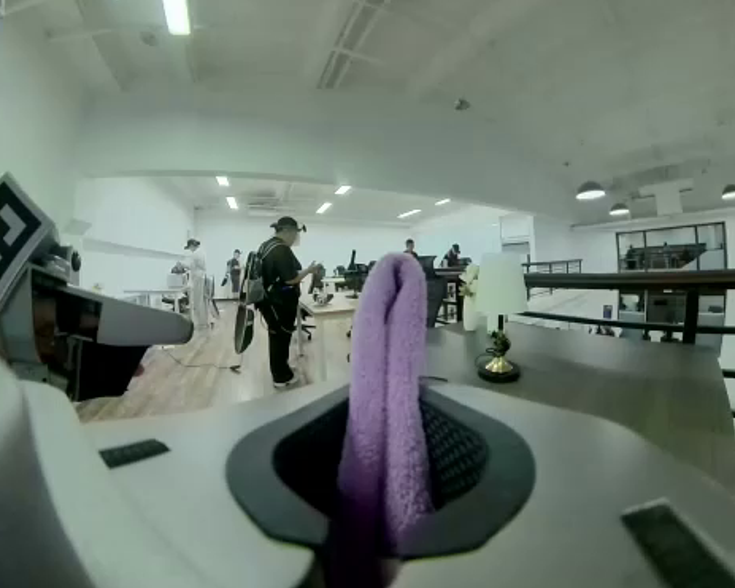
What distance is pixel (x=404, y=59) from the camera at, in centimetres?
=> 200.2 centimetres
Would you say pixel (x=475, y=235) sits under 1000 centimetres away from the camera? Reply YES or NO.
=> YES
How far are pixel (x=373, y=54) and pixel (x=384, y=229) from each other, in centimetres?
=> 477.5 centimetres
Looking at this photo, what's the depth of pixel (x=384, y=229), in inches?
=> 260.0 inches
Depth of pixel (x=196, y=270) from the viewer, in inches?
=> 171.5 inches
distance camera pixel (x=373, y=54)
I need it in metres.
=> 1.938 metres
